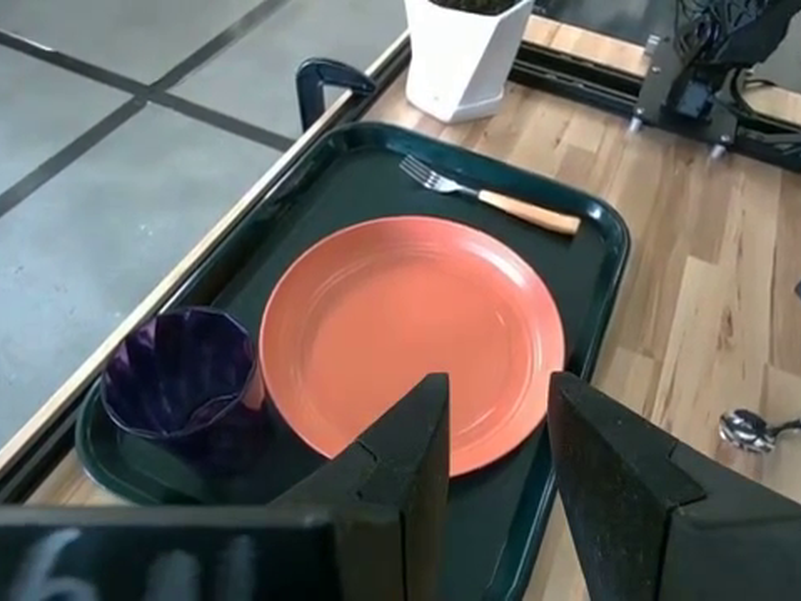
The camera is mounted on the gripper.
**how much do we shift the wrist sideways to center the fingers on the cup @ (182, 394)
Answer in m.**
0.212 m left

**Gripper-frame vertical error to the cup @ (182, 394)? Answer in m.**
0.141 m down

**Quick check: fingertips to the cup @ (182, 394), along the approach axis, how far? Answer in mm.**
about 251 mm

